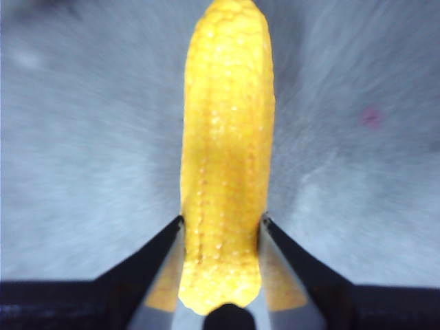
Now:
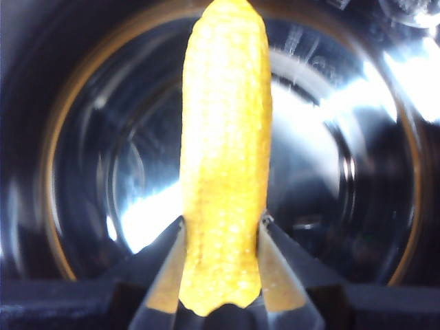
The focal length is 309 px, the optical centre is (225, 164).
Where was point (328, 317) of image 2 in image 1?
on the gripper
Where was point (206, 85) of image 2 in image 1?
moved
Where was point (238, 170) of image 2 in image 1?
moved
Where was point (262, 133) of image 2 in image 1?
moved
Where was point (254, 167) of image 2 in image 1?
moved
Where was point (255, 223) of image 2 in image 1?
moved
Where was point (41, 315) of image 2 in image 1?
on the gripper
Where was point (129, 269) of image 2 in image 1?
on the gripper
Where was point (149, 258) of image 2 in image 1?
on the gripper
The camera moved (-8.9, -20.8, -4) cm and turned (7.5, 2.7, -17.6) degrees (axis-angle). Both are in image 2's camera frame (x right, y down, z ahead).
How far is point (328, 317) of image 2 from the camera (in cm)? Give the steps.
Match in image 1: it moves with the camera, so can't triangulate
Depth by eye ≈ 6.6 cm
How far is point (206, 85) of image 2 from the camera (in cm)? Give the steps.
Match in image 1: it moved, so can't triangulate
Depth by eye ≈ 11.0 cm
